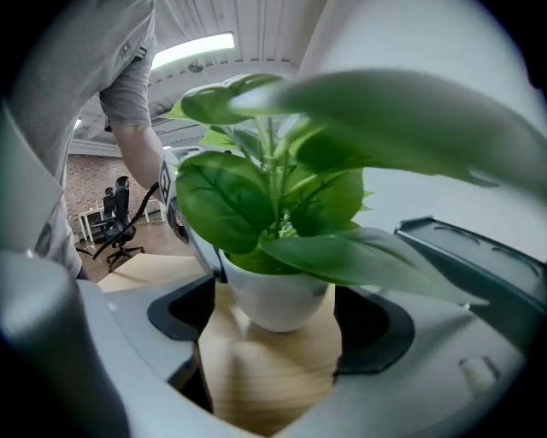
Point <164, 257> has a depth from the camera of 21 centimeters.
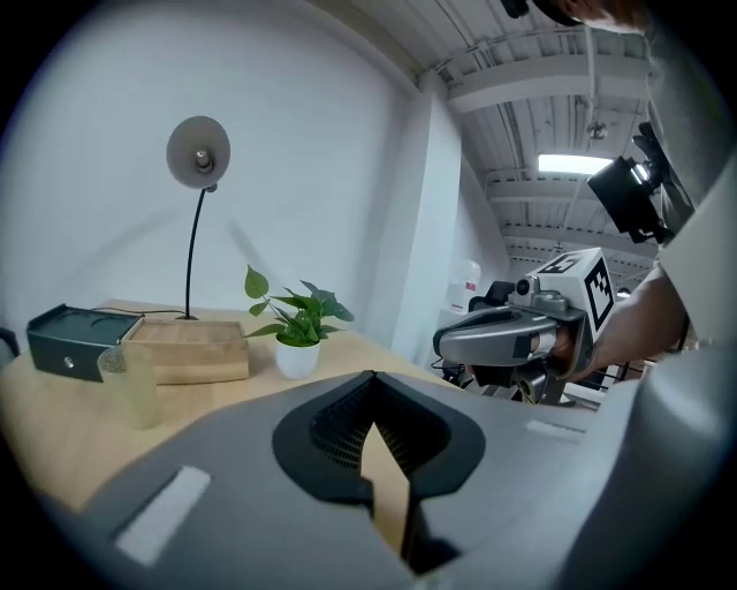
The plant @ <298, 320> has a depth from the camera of 32 centimeters.
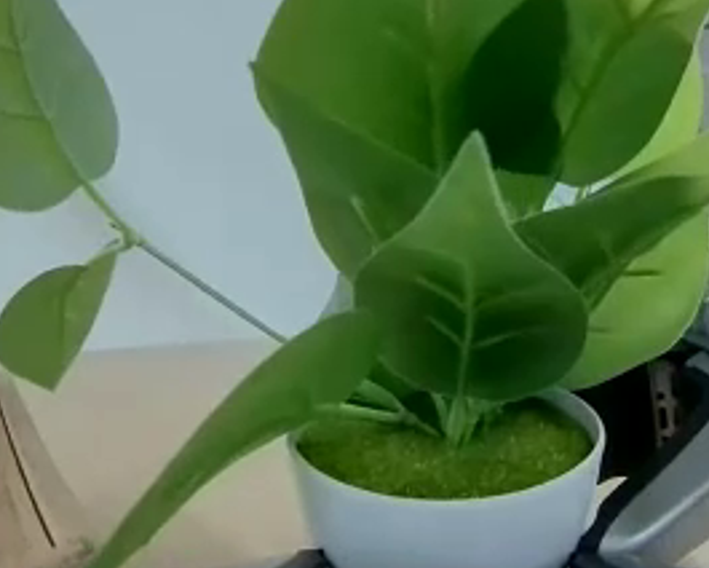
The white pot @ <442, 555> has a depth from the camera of 6 centimeters.
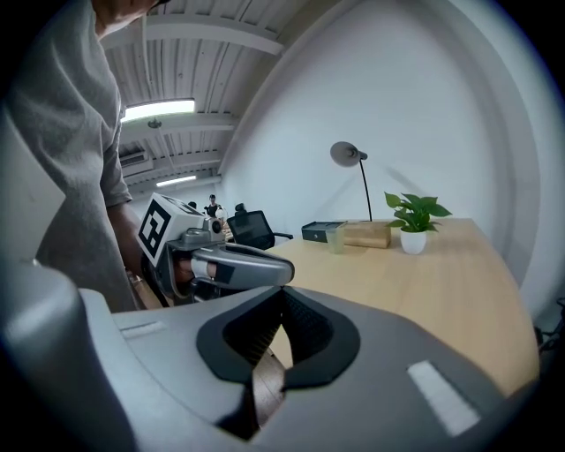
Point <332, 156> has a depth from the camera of 60 centimeters.
